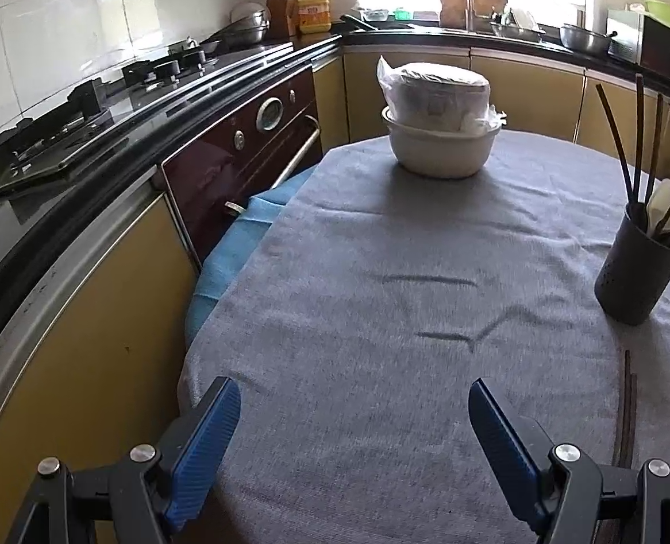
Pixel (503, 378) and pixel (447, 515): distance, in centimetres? 11.8 cm
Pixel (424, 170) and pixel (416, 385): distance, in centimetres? 33.6 cm
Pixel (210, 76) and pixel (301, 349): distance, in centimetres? 45.6 cm
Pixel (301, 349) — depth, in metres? 0.294 m
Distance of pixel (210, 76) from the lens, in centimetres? 47.8 cm
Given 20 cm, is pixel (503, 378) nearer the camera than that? no
